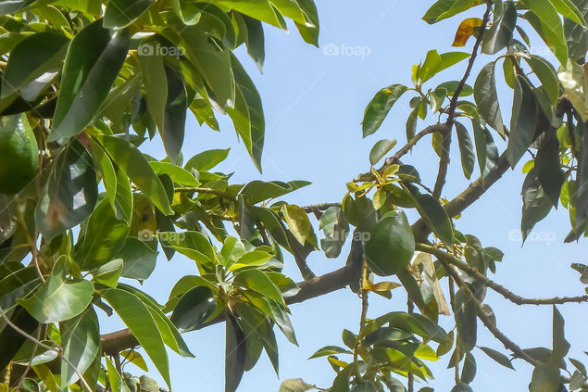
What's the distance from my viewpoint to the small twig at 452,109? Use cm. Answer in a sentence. In camera coordinates, the small twig at 452,109 has a depth of 177.0 centimeters.
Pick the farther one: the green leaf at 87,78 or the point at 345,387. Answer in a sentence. Out of the green leaf at 87,78 and the point at 345,387, the one further from the camera is the point at 345,387.
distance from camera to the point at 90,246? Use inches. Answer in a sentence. From the lens, the point at 90,246 is about 58.3 inches away.
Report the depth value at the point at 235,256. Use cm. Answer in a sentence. The camera sees the point at 235,256 at a depth of 170.2 centimeters.
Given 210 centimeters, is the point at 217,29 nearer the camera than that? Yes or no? yes
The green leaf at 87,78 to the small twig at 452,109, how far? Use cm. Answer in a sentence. The small twig at 452,109 lies at a distance from the green leaf at 87,78 of about 72.2 centimeters.
